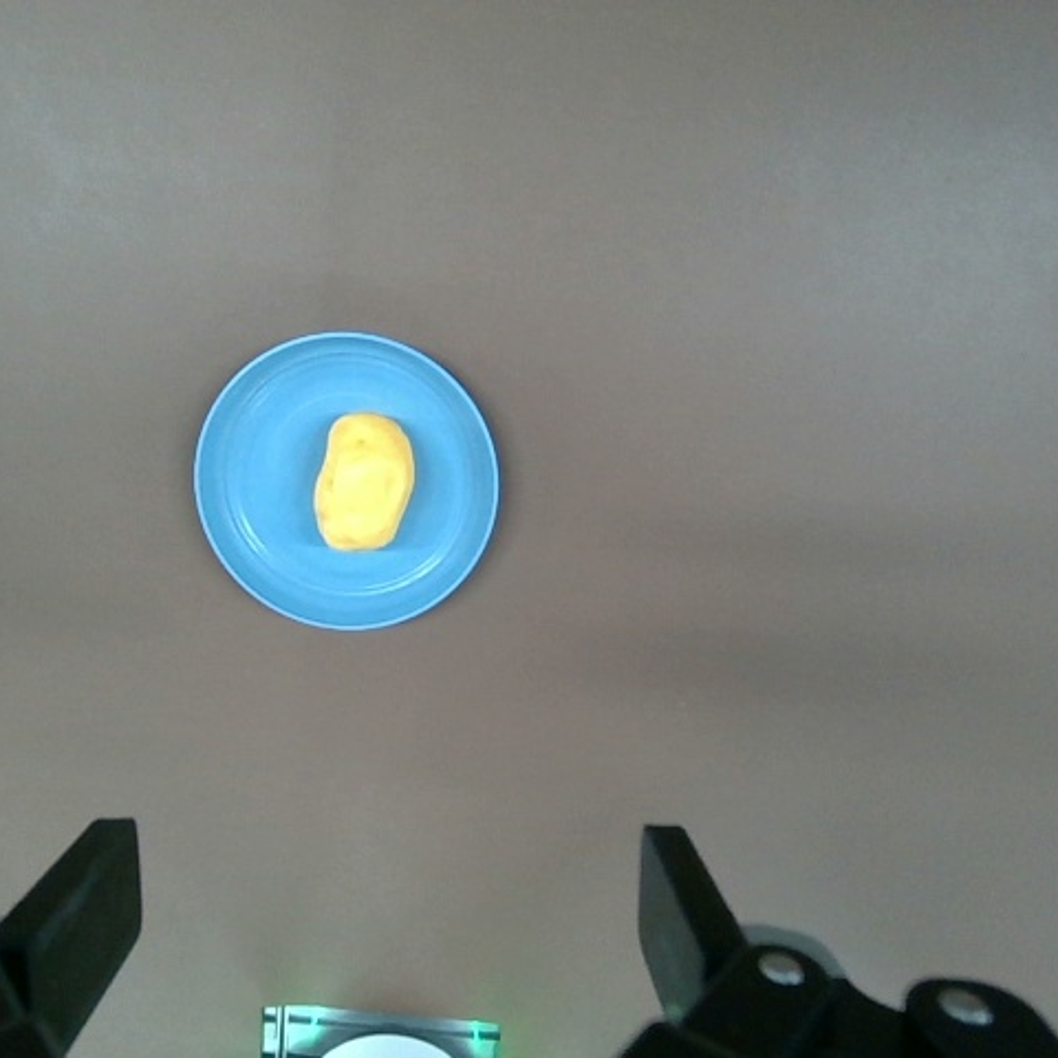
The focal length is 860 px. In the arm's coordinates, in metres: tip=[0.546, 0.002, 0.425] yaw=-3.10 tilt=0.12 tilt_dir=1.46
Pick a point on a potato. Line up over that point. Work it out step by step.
Potato: at (364, 479)
Where the gripper would land: (443, 474)
Gap right in the image ≈ -0.048 m
Gap up in the image ≈ 0.005 m
Image right, in the arm's axes = (cos(yaw), sin(yaw)) = (cos(-3.10), sin(-3.10)) = (-0.999, -0.042)
Image up, in the arm's axes = (-sin(yaw), cos(yaw)) = (0.042, -0.999)
Move = gap right * image right + gap up * image up = -0.048 * (-0.999, -0.042) + 0.005 * (0.042, -0.999) = (0.048, -0.003) m
Target = tip + move = (0.546, 0.002) + (0.048, -0.003) = (0.594, -0.001) m
Distance to move = sqrt(0.048^2 + (-0.003)^2) = 0.048 m
Lined up before the move (within 0.02 m)? 0.048 >= 0.02, so no
